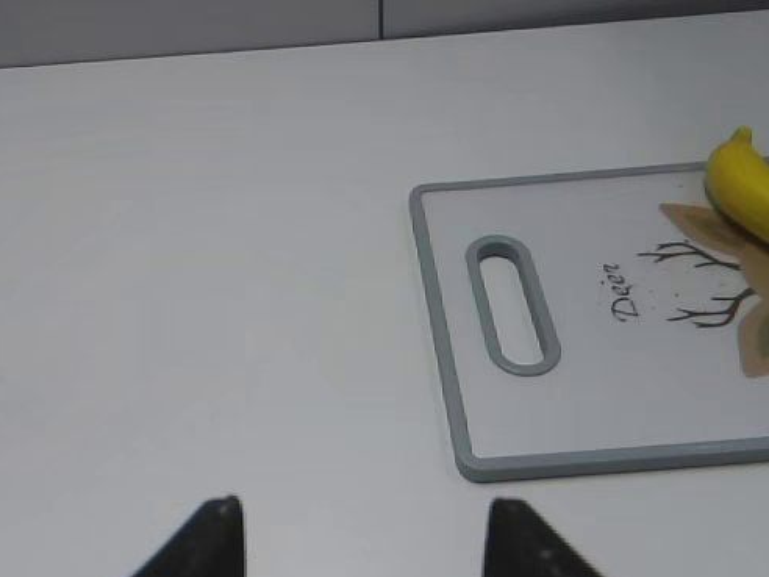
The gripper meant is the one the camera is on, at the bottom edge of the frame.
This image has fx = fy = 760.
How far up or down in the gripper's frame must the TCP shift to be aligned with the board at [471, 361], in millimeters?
down 81
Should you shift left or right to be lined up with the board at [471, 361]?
right
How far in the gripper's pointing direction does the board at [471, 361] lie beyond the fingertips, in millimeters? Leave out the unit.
293
